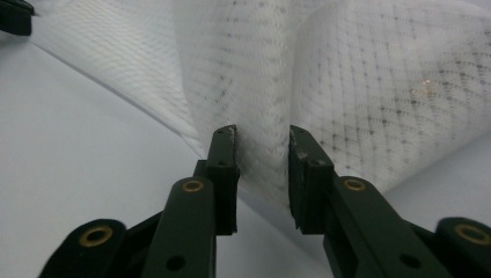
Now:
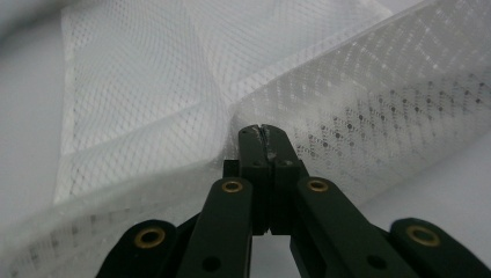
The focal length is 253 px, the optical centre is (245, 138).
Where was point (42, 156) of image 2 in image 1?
out of view
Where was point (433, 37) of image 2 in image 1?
out of view
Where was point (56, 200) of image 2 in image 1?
out of view
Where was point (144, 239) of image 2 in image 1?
on the gripper
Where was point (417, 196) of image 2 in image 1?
hidden
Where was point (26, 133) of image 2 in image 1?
out of view
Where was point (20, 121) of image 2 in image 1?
out of view
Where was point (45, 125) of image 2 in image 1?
out of view
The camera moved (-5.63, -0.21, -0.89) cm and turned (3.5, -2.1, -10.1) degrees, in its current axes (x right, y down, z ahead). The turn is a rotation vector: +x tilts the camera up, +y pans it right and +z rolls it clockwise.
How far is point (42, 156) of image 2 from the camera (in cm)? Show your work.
Match in image 1: out of view, so can't triangulate
Depth by eye ≈ 20.6 cm
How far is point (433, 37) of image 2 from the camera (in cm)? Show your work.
Match in image 1: out of view, so can't triangulate
Depth by eye ≈ 13.2 cm
